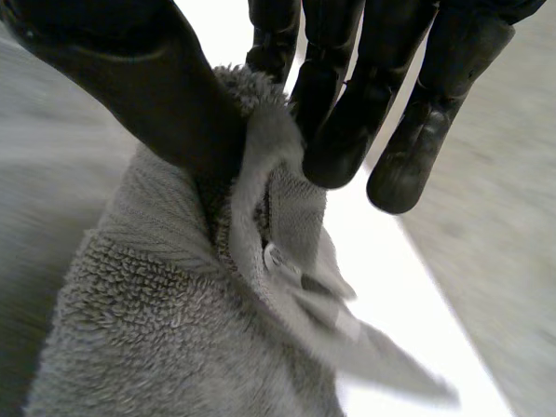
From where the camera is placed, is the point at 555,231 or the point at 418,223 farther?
the point at 418,223

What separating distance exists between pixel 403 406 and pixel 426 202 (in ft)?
1.130

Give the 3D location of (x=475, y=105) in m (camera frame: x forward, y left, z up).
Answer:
(0.557, -0.303, 0.158)

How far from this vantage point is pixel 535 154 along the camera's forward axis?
0.518 m

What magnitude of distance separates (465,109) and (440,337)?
0.348 meters

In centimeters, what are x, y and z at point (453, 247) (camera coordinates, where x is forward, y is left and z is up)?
(59.7, -28.7, -6.3)

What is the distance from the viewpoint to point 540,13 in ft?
1.638

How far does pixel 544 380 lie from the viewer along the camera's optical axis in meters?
0.540

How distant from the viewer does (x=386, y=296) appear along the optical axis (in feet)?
1.558

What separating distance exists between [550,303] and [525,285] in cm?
3.9

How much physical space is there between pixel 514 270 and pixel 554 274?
49mm

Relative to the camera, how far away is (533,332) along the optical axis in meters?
0.543

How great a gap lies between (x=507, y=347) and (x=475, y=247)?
0.164 m

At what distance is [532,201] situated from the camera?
1.729ft

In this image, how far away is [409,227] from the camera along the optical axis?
63.6cm

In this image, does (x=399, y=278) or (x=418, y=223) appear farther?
(x=418, y=223)

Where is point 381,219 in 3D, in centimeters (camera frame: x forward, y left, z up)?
(59.4, -16.8, -1.7)

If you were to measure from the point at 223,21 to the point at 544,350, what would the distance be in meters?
0.686

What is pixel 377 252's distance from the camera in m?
0.522

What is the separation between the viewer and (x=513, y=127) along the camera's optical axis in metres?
0.531

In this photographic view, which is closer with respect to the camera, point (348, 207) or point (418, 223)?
point (348, 207)
